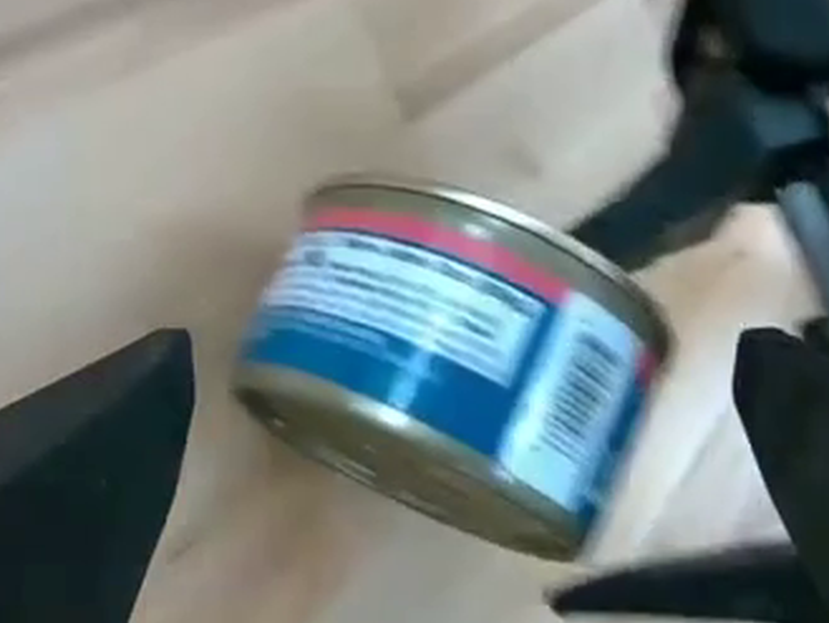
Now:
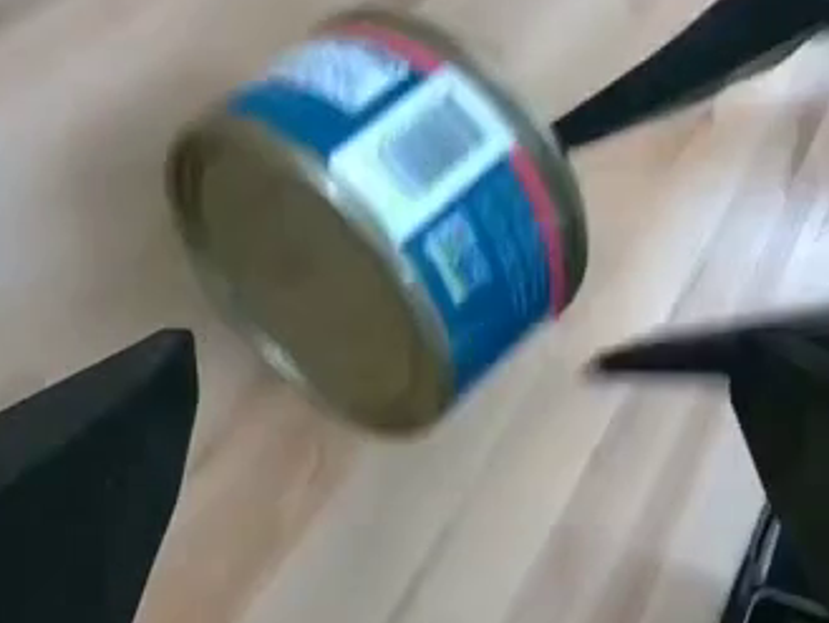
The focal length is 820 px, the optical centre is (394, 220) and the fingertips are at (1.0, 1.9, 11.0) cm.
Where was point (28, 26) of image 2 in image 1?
[53, 58]
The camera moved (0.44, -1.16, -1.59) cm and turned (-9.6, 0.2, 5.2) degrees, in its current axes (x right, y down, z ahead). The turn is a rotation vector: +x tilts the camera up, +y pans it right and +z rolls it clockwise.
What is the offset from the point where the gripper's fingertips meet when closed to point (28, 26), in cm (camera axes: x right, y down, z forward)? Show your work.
Match in image 1: (53, 58)
Lens distortion: small
Without the rotation = (53, 58) rotated by (9.6, -0.2, -5.2) degrees = (14, -57)
Parallax in y = -57 − 26 = -83 px
Pixels from centre = -57 − 220 = -277 px
Depth = (focal length × move down − pixels from centre × move ahead) / parallax = (820 × (-1.16) − (-277) × (-1.59)) / (-83) = (-951.2 − 440.43) / (-83) = -1391.63 / (-83) = 16.8 cm
Right of the camera = (x − centre x) × depth / focal length = (28 − 394) × 16.8 / 820 = -7.5 cm
Down from the camera = (y − centre y) × depth / focal length = (26 − 220) × 16.8 / 820 = -4.0 cm
Offset = (right, down, depth) − fingertips = (-7.5, -4.0, 16.8) − (1.0, 1.9, 11.0) = (-8.5, -5.9, 5.8) cm
Between the fingers? no
